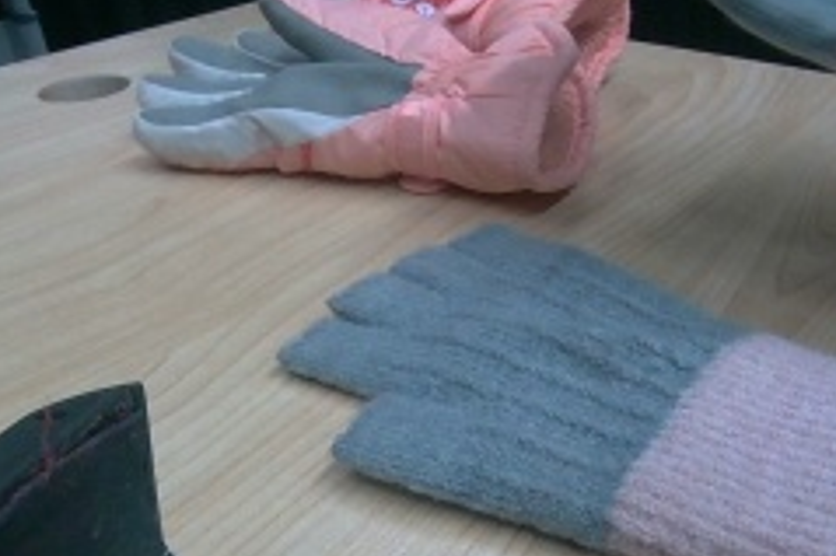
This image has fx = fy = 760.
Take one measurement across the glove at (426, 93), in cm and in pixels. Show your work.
Physical size ≈ 18.6 cm
Edge pixels: (176, 75), (588, 106)
Apparent size = √((588 − 176)² + (106 − 75)²) = 413 px
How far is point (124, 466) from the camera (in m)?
0.08
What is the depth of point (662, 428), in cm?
17.0
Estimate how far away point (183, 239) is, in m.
0.28
